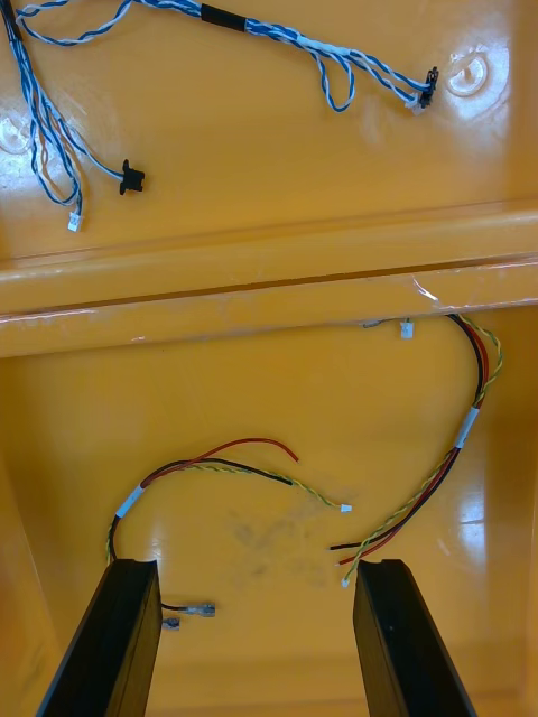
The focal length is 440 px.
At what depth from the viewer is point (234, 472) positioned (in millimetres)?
247

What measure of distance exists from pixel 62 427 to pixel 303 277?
0.17 metres

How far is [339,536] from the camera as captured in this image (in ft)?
0.85

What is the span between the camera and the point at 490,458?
243mm

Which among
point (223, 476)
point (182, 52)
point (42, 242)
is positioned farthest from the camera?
point (223, 476)

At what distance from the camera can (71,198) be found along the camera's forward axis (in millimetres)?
209

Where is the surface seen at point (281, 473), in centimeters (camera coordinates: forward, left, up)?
(24.7, -1.3, -6.4)

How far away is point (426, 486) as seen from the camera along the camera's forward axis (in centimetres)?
24.9

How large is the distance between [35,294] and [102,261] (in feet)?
0.09

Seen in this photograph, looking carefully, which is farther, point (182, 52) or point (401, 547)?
point (401, 547)

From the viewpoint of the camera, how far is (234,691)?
0.962 ft

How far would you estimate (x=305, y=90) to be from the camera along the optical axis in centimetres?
19.5

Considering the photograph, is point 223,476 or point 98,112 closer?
point 98,112

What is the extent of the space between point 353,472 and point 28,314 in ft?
0.59

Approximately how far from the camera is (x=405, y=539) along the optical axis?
0.847 feet

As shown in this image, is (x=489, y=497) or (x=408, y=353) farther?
(x=489, y=497)

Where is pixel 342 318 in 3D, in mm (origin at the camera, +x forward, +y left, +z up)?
(159, -30, 14)

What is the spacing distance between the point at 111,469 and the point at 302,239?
0.17m

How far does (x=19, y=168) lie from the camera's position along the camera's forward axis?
20.7 centimetres

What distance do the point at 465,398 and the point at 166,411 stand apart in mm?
160

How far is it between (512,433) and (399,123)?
0.557 ft

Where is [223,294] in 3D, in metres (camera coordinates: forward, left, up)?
(0.157, 0.013, 0.023)

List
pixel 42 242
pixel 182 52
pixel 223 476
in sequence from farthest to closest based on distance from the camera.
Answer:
pixel 223 476
pixel 42 242
pixel 182 52
